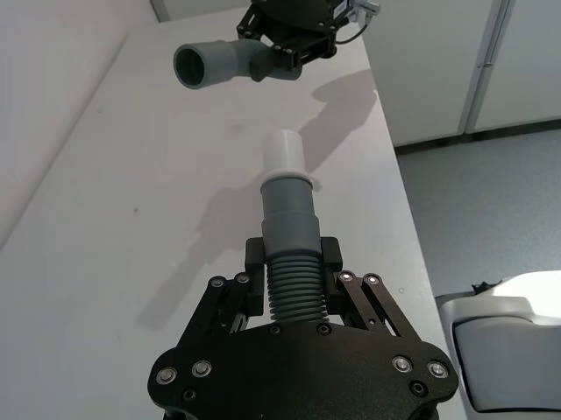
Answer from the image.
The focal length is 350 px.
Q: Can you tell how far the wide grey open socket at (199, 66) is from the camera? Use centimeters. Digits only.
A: 23.0
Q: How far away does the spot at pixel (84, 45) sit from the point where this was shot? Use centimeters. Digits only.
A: 60.8
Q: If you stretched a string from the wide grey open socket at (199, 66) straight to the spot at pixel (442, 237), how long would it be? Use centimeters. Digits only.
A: 115.2
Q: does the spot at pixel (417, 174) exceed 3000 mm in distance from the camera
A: nope
